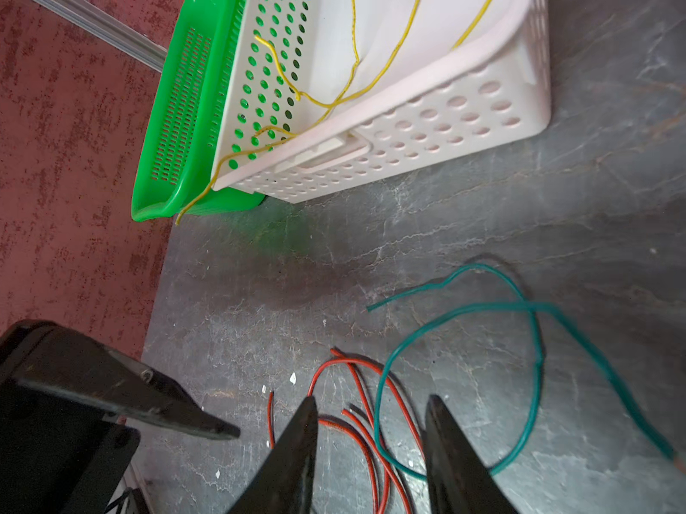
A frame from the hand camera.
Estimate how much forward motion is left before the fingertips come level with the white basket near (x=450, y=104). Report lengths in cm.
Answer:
8.7
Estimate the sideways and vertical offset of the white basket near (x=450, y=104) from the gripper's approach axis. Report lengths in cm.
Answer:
right: 3.8, then up: 8.5
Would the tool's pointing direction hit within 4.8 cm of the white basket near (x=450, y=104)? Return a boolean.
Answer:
false
